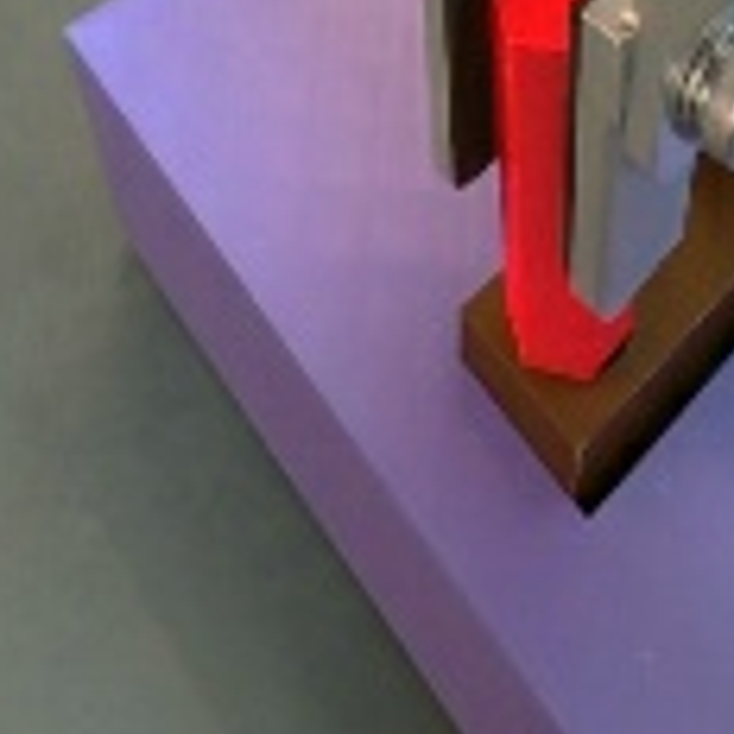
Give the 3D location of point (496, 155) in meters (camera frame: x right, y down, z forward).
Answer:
(0.022, -0.027, 0.165)

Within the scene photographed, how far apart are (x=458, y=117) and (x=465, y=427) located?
0.04m

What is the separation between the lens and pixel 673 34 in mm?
117

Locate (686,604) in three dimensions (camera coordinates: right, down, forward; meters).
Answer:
(0.054, 0.030, 0.161)

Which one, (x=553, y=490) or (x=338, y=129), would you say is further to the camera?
(x=338, y=129)

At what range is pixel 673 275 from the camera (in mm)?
175

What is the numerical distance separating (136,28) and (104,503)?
7.9 cm

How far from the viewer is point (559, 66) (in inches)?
5.43

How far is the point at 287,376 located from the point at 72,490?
0.07 m

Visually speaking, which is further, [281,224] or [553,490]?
[281,224]

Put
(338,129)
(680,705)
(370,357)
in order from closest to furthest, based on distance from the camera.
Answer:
(680,705), (370,357), (338,129)

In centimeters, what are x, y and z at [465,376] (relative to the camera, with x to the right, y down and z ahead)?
(1.8, 0.1, 17.9)

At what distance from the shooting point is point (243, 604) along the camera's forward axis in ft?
0.72

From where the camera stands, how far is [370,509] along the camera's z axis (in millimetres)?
185

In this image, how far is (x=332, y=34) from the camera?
214 millimetres

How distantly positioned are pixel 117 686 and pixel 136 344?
0.210 feet

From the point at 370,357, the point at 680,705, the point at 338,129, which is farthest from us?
the point at 338,129

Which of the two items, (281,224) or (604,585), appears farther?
(281,224)

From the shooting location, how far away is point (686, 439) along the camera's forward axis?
17.3 centimetres

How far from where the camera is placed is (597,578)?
16.3 cm

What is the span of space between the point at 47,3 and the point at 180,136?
0.375ft

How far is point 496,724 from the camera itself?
0.18 metres

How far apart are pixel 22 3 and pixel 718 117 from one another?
0.23 meters
